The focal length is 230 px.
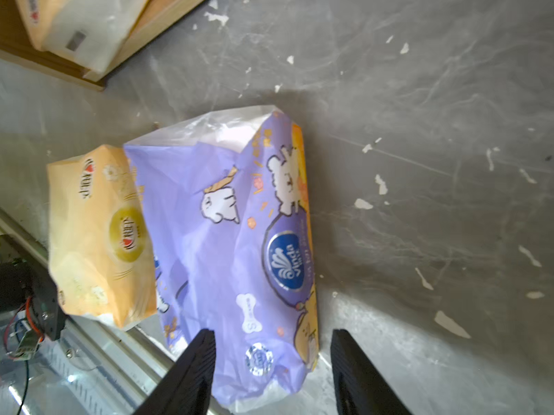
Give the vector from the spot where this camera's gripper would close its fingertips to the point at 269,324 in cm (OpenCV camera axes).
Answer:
(-0.1, 0.3, 1.9)

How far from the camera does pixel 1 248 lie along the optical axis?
0.337 metres

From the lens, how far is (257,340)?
116 millimetres

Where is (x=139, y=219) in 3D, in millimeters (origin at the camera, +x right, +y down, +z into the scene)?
(-106, 8, 176)

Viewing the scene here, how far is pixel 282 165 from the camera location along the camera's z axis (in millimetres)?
116

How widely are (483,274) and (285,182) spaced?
0.103 m

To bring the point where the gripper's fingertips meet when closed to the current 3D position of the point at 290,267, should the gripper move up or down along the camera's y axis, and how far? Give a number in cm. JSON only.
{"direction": "up", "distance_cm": 2.3}

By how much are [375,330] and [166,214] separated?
0.135 m

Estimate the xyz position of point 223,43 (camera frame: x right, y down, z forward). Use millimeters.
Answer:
(-39, -113, 171)

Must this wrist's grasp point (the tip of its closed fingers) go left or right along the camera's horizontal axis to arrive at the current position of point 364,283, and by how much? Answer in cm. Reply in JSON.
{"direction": "right", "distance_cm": 5.3}

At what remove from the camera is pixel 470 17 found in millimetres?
112

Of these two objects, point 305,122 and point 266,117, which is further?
point 305,122

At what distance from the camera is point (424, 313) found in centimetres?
12.5

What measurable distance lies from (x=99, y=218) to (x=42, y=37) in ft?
0.415

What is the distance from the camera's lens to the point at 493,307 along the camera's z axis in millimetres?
114

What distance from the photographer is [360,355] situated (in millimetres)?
78

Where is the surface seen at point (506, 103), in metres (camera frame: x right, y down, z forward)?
(0.103, -0.044, 0.108)

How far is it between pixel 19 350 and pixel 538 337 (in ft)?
1.641

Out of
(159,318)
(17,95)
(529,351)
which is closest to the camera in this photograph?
(529,351)

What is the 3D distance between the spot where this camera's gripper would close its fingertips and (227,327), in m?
0.035

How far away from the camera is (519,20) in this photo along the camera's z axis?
10.5cm

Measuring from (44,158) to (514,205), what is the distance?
1.518 feet

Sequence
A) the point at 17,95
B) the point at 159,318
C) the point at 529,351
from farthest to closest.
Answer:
the point at 17,95 > the point at 159,318 > the point at 529,351

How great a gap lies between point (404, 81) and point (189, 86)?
153mm

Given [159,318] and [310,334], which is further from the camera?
[159,318]

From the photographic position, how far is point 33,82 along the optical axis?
29.9 centimetres

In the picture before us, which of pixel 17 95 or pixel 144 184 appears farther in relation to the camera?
pixel 17 95
